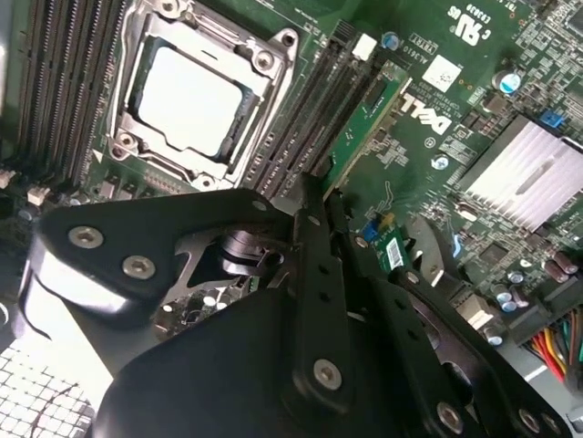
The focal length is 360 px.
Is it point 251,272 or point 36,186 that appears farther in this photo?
point 36,186

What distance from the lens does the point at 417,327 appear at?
0.089m

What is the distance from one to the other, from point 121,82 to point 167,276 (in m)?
0.139

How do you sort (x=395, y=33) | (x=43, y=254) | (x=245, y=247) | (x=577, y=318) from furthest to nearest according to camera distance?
(x=577, y=318) > (x=395, y=33) > (x=245, y=247) > (x=43, y=254)

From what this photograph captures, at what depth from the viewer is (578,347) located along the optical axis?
18.1 centimetres

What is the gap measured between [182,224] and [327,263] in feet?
0.130

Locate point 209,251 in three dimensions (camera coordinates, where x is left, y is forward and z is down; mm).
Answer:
(24, 110, 11)

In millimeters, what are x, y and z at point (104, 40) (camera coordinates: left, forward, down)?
(87, 168, -83)

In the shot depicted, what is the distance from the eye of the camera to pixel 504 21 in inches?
5.85

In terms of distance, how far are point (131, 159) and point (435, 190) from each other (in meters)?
0.166

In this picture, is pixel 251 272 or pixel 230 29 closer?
pixel 251 272

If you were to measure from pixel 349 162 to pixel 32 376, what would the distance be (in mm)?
209

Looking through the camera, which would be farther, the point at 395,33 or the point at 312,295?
the point at 395,33

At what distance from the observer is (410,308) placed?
95 mm

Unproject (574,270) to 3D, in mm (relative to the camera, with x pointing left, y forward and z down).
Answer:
(-151, 190, 29)

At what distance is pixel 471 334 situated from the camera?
4.10 inches

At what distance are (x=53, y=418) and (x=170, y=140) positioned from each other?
0.159 m

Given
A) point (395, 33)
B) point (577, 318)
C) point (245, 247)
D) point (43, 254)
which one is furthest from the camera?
point (577, 318)

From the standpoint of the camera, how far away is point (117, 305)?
0.225 ft

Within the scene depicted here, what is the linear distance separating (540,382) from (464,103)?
0.538 feet

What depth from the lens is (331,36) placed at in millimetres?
150

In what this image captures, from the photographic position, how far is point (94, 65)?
0.174 metres

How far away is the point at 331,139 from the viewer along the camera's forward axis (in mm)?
179
